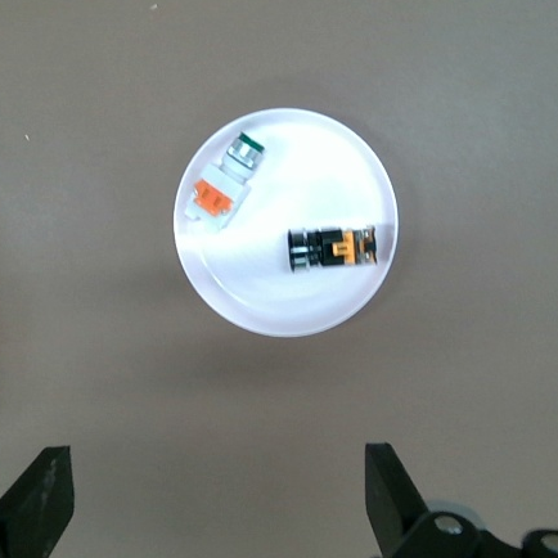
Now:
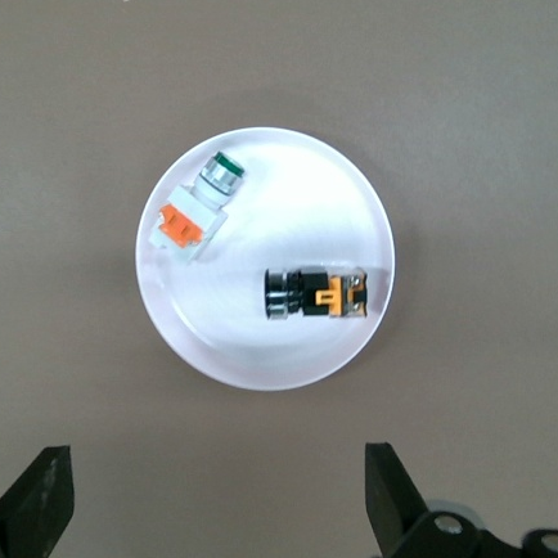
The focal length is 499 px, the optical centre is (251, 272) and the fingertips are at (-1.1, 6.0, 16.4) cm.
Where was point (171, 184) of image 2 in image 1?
[202, 163]
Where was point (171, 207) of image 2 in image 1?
[203, 182]
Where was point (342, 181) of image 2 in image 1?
[349, 151]
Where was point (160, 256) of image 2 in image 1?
[194, 226]
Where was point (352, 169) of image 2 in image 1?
[357, 139]
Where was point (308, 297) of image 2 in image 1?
[326, 250]
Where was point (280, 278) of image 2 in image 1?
[301, 236]
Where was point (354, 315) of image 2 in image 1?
[366, 263]
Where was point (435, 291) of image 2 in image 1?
[434, 240]
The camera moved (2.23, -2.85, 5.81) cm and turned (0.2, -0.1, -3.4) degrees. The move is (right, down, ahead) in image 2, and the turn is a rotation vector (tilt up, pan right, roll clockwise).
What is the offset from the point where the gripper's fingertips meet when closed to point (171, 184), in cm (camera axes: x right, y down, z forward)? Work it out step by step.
In image 1: (202, 163)
Lens distortion: small
Corrected for the turn = (202, 163) rotated by (-0.2, 0.1, 3.4) degrees = (209, 162)
Disparity in x = 209 - 171 = 38 px
Pixels from centre = 209 - 251 = -42 px
Depth = (focal length * move right - pixels from centre * move ahead) / disparity = (499 * 2.23 - (-42) * 5.81) / 38 = (1112.77 - (-244.02)) / 38 = 1356.79 / 38 = 35.7 cm
Right of the camera = (x - centre x) * depth / focal length = (171 - 251) * 35.7 / 499 = -5.7 cm
Down from the camera = (y - centre y) * depth / focal length = (184 - 272) * 35.7 / 499 = -6.3 cm
Offset = (right, down, depth) - fingertips = (-5.7, -6.3, 35.7) - (-1.1, 6.0, 16.4) = (-4.6, -12.3, 19.3) cm
Is that point where the fingertips would close? no
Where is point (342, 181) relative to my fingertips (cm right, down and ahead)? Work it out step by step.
In image 1: (349, 151)
Lens distortion: small
Corrected for the turn = (349, 151) rotated by (-0.2, 0.1, 3.4) degrees = (357, 159)
Disparity in y = 159 - 181 = -22 px
Pixels from centre = 159 - 272 = -113 px
Depth = (focal length * move down - pixels from centre * move ahead) / disparity = (499 * (-2.85) - (-113) * 5.81) / (-22) = (-1422.15 - (-656.53)) / (-22) = -765.62 / (-22) = 34.8 cm
Right of the camera = (x - centre x) * depth / focal length = (342 - 251) * 34.8 / 499 = 6.3 cm
Down from the camera = (y - centre y) * depth / focal length = (181 - 272) * 34.8 / 499 = -6.3 cm
Offset = (right, down, depth) - fingertips = (6.3, -6.3, 34.8) - (-1.1, 6.0, 16.4) = (7.4, -12.3, 18.4) cm
Is that point where the fingertips would close? no
